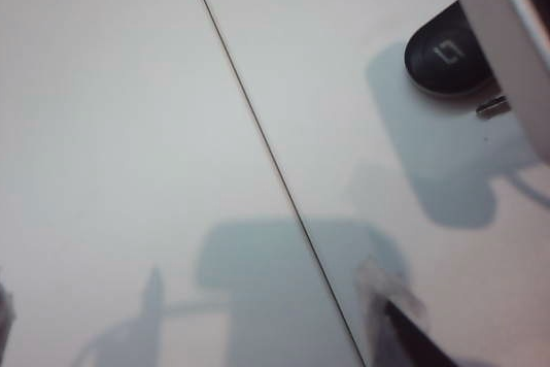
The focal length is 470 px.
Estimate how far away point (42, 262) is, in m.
0.25
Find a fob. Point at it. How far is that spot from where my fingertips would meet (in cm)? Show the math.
Where the fingertips would meet: at (183, 308), depth ≈ 9.5 cm
Fob: at (448, 59), depth ≈ 18.7 cm
Ahead = object depth − fingertip depth = 18.7 − 9.5 = 9.2 cm
Right of the fingertips ≈ 9.7 cm
Down from the fingertips ≈ -6.2 cm
Distance = √(ahead² + right² + down²) = √(9.2² + 9.7² + (-6.2)²) = 14.7 cm
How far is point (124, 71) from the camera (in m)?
0.27
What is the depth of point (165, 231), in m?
0.23
